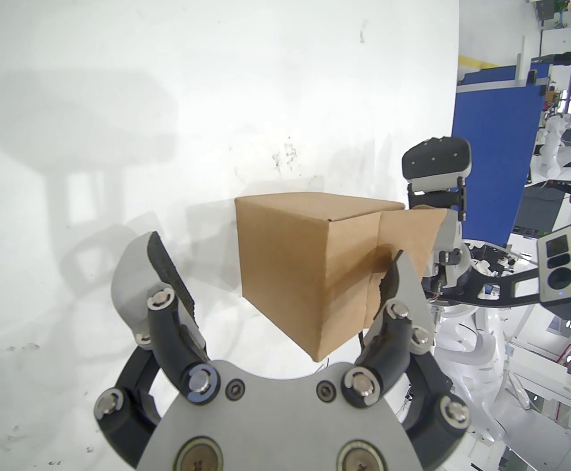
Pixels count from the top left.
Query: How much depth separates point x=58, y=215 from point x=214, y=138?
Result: Approx. 0.038 metres.
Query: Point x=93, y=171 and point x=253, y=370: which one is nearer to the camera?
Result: Point x=93, y=171.
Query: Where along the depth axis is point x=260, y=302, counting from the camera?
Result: Approx. 0.151 metres.
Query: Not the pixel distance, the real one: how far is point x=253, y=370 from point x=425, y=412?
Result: Approx. 0.174 metres.
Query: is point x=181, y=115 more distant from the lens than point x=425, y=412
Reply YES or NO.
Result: YES.
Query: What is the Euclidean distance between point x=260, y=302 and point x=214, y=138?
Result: Approx. 0.111 metres.
